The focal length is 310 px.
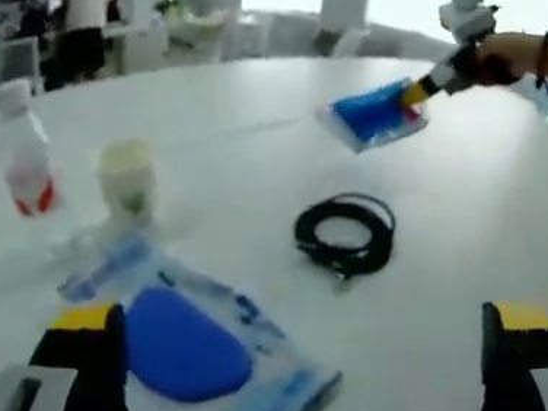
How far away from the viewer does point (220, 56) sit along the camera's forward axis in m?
2.310

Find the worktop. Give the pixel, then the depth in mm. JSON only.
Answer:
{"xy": [464, 213], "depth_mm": 359}

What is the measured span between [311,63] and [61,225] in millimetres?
1071

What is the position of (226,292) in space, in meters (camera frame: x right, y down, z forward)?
(-0.039, 0.071, 0.246)

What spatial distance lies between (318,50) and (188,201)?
8.076 feet

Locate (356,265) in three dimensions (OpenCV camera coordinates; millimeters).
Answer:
(75, 57, 276)

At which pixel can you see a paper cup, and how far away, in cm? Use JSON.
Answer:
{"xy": [127, 178], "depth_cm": 25.5}

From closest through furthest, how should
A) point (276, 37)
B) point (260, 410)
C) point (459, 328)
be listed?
point (260, 410) < point (459, 328) < point (276, 37)

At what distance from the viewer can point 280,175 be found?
41.2 centimetres

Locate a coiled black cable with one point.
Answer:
(344,235)

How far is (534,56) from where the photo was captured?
231 millimetres

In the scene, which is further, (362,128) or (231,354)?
(362,128)

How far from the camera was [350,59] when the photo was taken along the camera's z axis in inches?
51.89

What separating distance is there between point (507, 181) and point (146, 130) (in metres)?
0.660

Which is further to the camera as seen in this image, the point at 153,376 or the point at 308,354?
the point at 308,354

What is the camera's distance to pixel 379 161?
46.9cm

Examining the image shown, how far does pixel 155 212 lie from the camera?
1.092 feet

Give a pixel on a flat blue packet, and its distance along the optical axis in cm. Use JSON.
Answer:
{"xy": [204, 366], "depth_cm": 18.6}

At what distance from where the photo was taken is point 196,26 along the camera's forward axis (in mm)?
2704

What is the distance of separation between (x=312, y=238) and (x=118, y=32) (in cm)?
302.8

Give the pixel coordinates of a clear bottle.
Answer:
(26, 155)

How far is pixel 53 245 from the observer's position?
271mm
